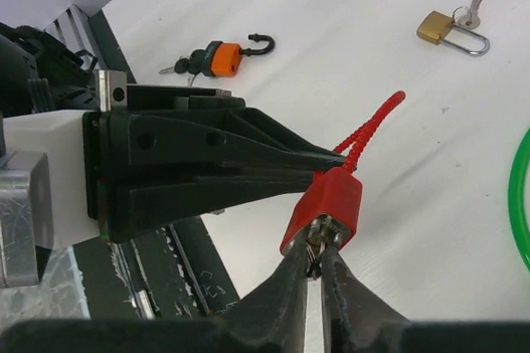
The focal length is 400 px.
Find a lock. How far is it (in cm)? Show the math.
Pixel: (436, 25)
Edges: (422, 23), (489, 45)
Apparent span = sqrt((489 - 422)**2 + (45 - 23)**2) = 71 px
True span ~ 7.2 cm
Distance = focal length * true span / apparent span = 400 * 7.2 / 71 = 40.6 cm
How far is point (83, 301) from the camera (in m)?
0.44
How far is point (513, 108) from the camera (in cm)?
35.3
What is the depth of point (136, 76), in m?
0.57
